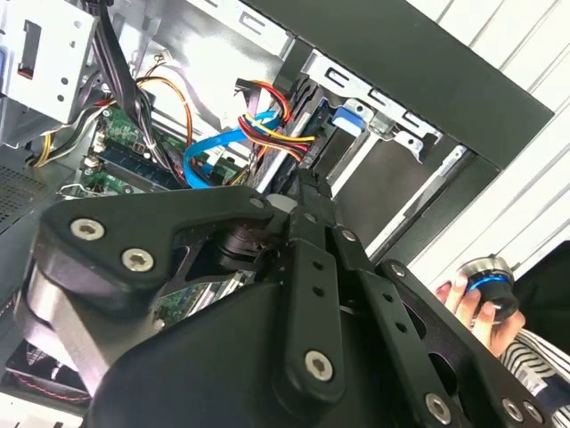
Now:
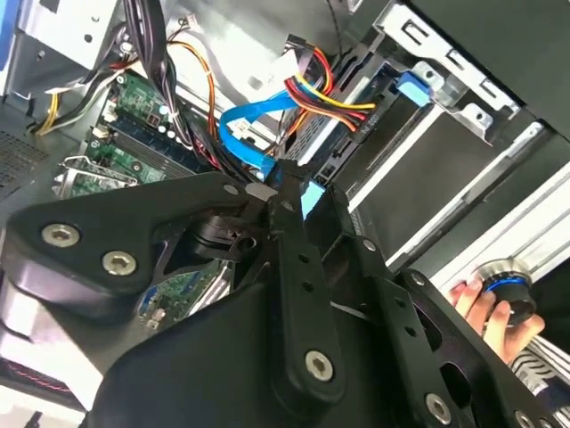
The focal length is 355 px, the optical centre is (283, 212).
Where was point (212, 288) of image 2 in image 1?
[202, 299]
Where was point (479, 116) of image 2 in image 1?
[411, 141]
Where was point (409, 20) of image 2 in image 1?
[330, 68]
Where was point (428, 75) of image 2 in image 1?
[359, 109]
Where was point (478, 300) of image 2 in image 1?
[465, 298]
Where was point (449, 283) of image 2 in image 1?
[434, 283]
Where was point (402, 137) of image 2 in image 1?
[346, 162]
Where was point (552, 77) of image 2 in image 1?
[463, 108]
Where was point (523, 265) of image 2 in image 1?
[504, 263]
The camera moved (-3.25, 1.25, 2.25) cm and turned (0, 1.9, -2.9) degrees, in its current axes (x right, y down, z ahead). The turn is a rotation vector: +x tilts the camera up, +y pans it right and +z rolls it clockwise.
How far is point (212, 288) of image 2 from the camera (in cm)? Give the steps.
Match in image 1: (202, 299)
Lens distortion: small
With the camera's turn undone = (202, 299) rotated by (0, -1.9, 2.9) degrees = (185, 295)
Parallax in x = 185 − 212 = -27 px
Pixels from centre = 185 − 283 = -98 px
Depth = (focal length × move right − pixels from centre × move ahead) ÷ parallax = (355 × (-3.25) − (-98) × 2.25) ÷ (-27) = (-1153.75 − (-220.5)) ÷ (-27) = -933.25 ÷ (-27) = 34.6 cm
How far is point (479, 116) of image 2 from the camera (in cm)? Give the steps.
Match in image 1: (411, 141)
Lens distortion: small
With the camera's turn undone = (411, 141) rotated by (0, -1.9, 2.9) degrees = (401, 148)
Parallax in x = 401 − 479 = -78 px
Pixels from centre = 401 − 283 = 118 px
Depth = (focal length × move right − pixels from centre × move ahead) ÷ parallax = (355 × (-3.25) − 118 × 2.25) ÷ (-78) = (-1153.75 − 265.5) ÷ (-78) = -1419.25 ÷ (-78) = 18.2 cm
